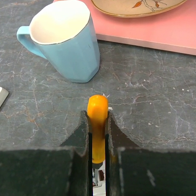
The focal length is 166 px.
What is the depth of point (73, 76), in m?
0.26
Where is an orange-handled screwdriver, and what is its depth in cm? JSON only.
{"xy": [97, 111], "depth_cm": 11.9}
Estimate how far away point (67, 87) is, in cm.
29.8
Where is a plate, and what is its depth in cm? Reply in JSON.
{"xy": [136, 3], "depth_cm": 30.6}
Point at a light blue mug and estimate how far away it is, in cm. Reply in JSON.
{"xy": [66, 41], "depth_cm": 19.1}
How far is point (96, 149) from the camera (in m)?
0.14
